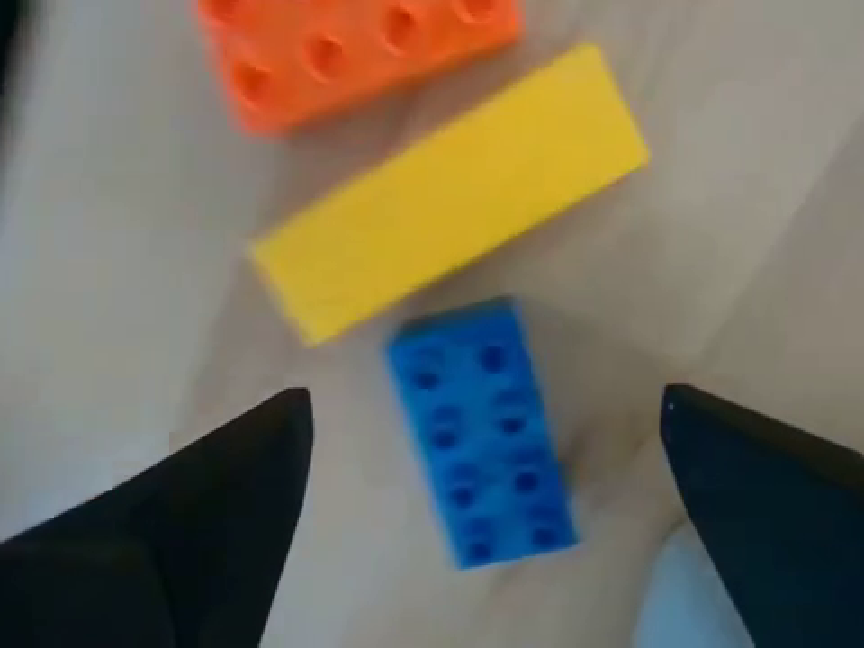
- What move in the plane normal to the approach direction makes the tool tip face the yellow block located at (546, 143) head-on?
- right: 1.2 centimeters, up: 4.8 centimeters
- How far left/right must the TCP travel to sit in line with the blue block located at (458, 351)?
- left: 0.4 centimeters
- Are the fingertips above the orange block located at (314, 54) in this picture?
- no
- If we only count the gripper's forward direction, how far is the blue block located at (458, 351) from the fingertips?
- 1.8 centimeters
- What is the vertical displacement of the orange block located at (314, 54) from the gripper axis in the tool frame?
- up: 6.4 centimeters
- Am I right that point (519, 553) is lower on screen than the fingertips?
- yes
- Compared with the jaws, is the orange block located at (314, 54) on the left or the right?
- left
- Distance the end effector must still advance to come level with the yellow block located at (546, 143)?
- 2.0 centimeters
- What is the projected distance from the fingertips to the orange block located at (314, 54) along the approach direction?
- 2.3 centimeters
